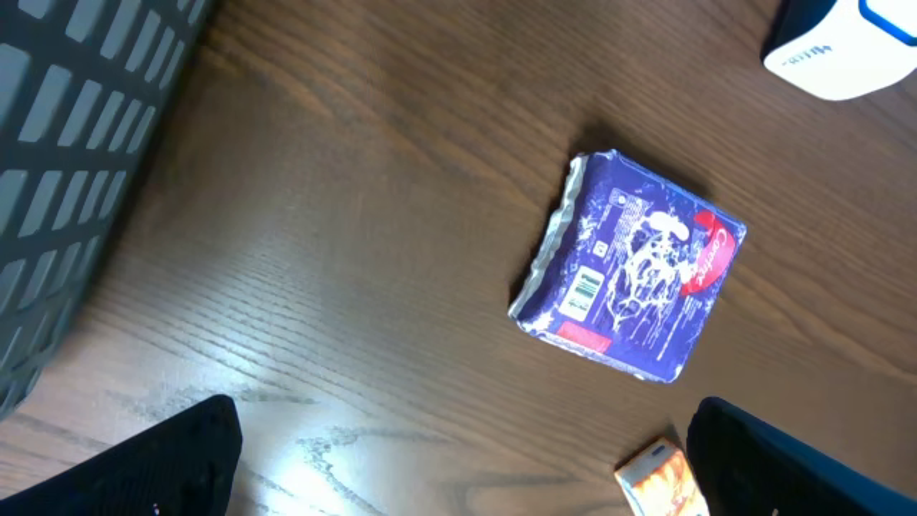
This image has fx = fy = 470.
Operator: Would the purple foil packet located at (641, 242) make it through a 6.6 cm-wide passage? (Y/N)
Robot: N
